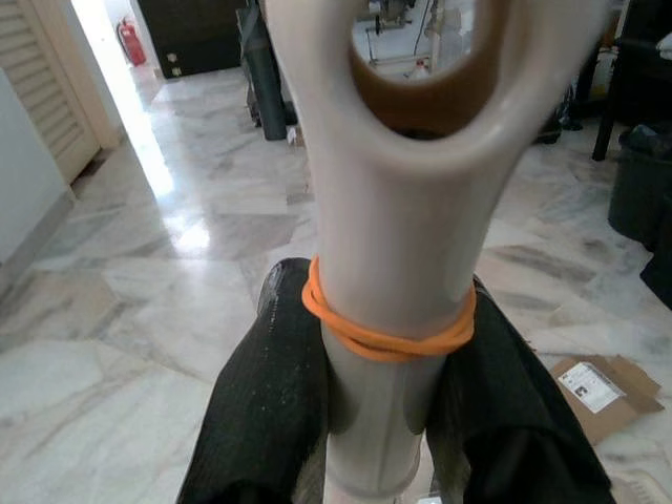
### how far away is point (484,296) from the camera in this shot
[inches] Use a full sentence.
Relative to the camera, point (484,296) sits at a depth of 3.0 inches.

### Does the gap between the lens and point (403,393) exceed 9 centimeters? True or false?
False

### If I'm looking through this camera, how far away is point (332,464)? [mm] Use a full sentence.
The distance between the lens and point (332,464) is 87 millimeters.

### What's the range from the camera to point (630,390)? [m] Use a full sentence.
The estimated depth of point (630,390) from the camera is 0.897 meters.

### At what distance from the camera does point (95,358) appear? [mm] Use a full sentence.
The camera is separated from point (95,358) by 1136 millimeters.

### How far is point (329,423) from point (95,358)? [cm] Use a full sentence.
Point (329,423) and point (95,358) are 127.1 centimeters apart.

